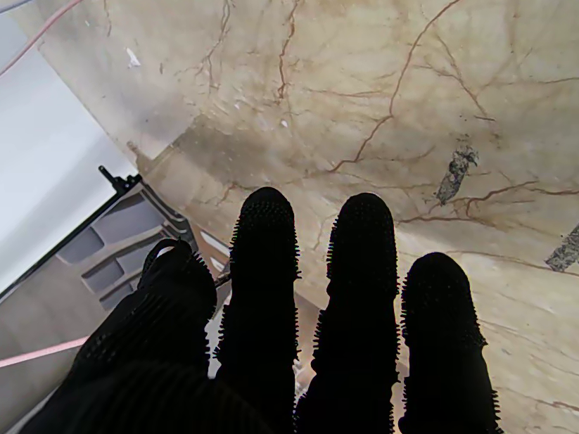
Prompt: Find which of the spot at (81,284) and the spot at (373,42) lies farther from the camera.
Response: The spot at (81,284)

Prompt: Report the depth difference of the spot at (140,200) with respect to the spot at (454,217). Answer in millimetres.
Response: 717 millimeters

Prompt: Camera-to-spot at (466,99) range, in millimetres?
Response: 155 millimeters

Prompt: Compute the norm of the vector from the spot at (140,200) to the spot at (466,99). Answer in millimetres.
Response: 888 millimeters

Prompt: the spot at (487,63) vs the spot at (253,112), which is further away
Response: The spot at (253,112)

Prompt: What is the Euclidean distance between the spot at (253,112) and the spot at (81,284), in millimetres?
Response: 787 millimeters

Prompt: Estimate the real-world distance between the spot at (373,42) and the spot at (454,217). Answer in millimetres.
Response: 99 millimeters

